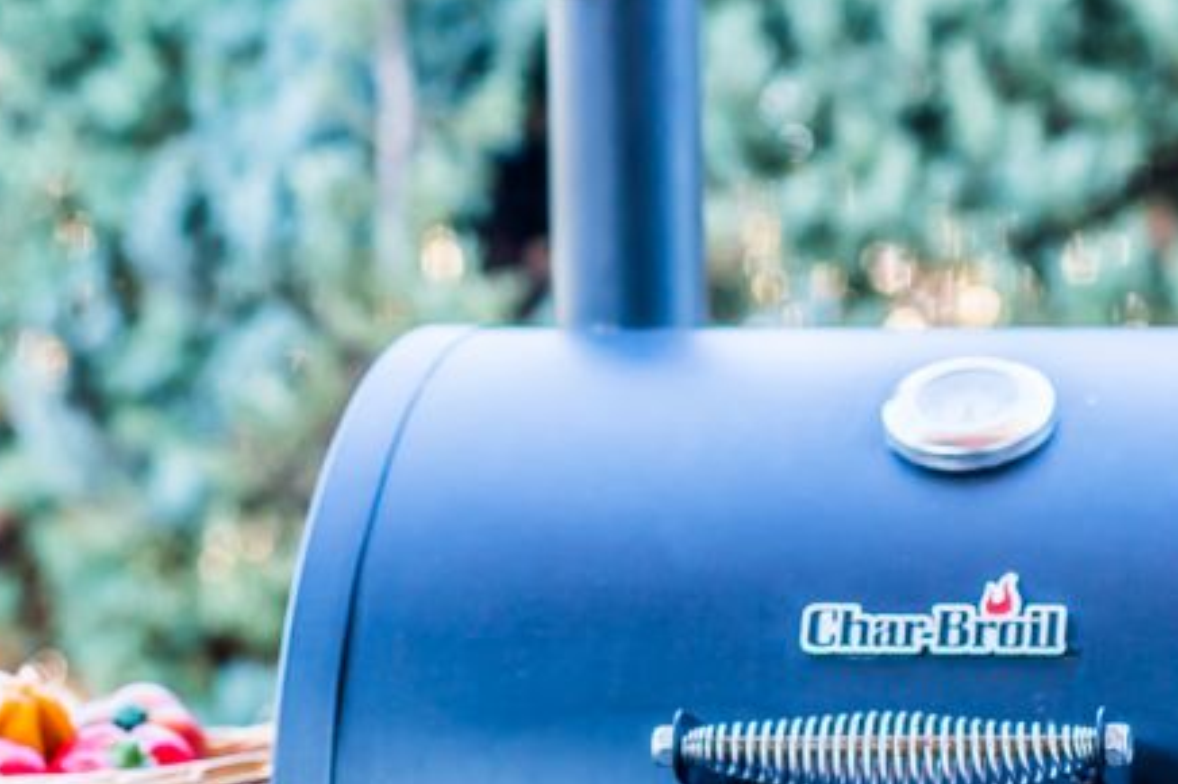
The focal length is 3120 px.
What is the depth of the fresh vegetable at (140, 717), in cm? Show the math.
Opposite edges: (77, 711), (206, 745)
Physical span ≈ 10.1 cm
Span in pixels = √((206 − 77)² + (745 − 711)²) = 133 px
Depth = focal length × physical span ÷ span in pixels = 3120 × 10.1 ÷ 133 = 236.9 cm
